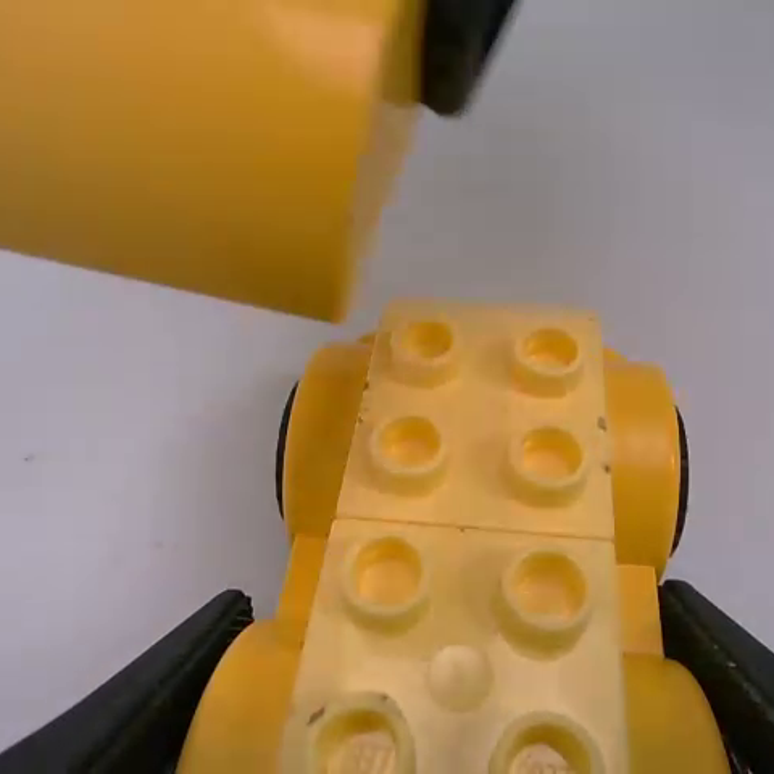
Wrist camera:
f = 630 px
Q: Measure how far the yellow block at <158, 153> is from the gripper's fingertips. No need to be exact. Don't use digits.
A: seven centimetres
